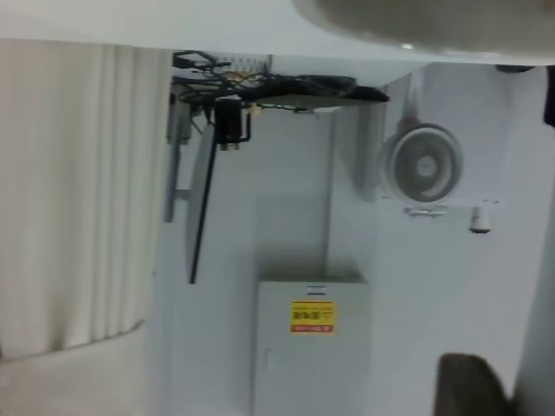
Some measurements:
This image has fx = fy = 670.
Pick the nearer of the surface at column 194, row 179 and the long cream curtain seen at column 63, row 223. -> long cream curtain seen at column 63, row 223
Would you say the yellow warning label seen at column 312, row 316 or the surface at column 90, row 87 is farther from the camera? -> yellow warning label seen at column 312, row 316
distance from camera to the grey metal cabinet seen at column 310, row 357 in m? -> 2.14
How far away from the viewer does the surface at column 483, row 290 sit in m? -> 2.16
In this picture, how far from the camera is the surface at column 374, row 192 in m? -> 2.11
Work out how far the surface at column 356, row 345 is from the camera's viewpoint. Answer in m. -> 2.14
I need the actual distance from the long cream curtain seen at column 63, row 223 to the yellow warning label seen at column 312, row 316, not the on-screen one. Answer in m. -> 1.57
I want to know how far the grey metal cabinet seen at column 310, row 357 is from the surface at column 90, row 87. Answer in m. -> 1.67
